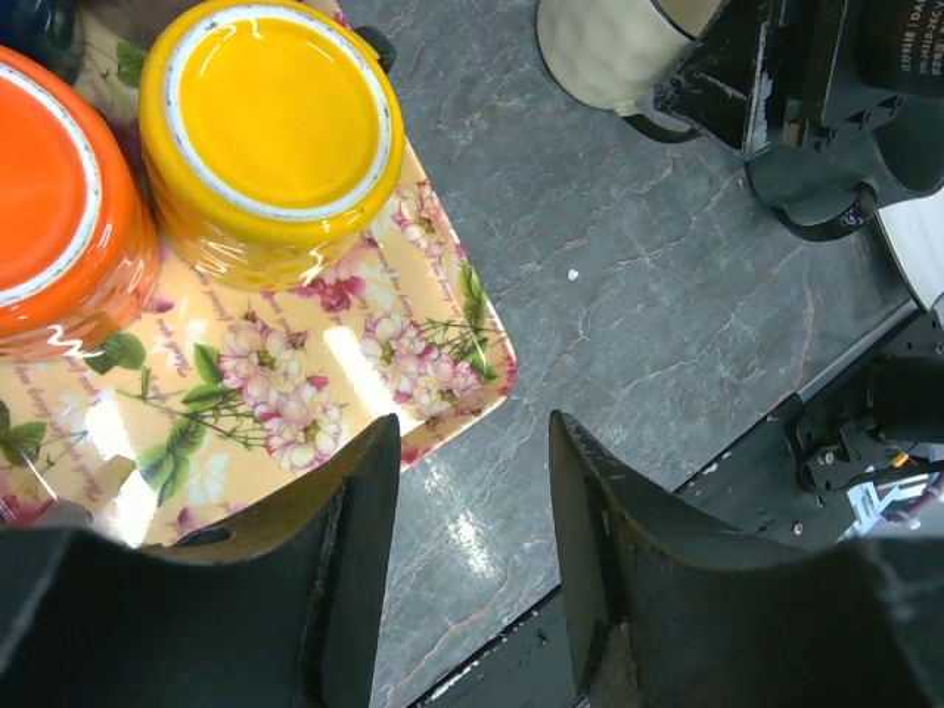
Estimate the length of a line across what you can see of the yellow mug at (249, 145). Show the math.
Physical size ≈ 7.9 cm
Opposite edges: (143, 145), (403, 145)
Apparent size = 403 - 143 = 260 px
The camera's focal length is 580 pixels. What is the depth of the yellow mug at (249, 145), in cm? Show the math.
Depth = focal length · physical size / apparent size = 580 · 7.9 / 260 = 17.6 cm
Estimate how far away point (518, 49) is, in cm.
32.4
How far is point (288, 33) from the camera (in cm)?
18.3
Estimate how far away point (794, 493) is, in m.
0.399
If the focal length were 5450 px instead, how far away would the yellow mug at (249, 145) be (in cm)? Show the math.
Depth = focal length · physical size / apparent size = 5450 · 7.9 / 260 = 165.6 cm
